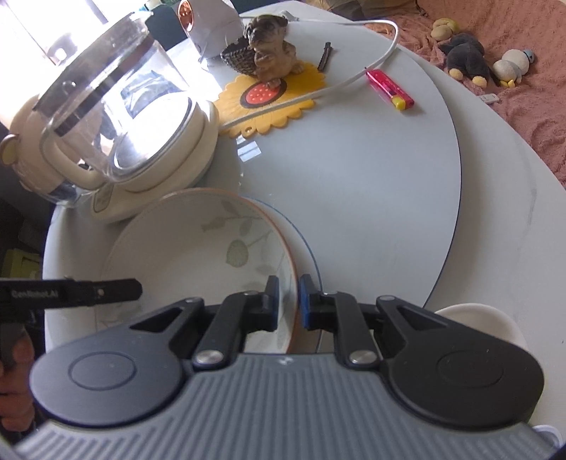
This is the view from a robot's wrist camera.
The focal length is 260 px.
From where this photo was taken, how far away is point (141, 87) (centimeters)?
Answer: It's roughly 20.5 cm from the lens.
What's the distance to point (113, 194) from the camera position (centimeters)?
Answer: 30.1 cm.
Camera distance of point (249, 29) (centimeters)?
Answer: Roughly 27.4 cm from the viewpoint.
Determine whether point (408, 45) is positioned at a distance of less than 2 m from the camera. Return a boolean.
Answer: true
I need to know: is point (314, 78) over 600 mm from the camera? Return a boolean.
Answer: false
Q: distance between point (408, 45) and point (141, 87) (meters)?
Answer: roughly 1.136 m
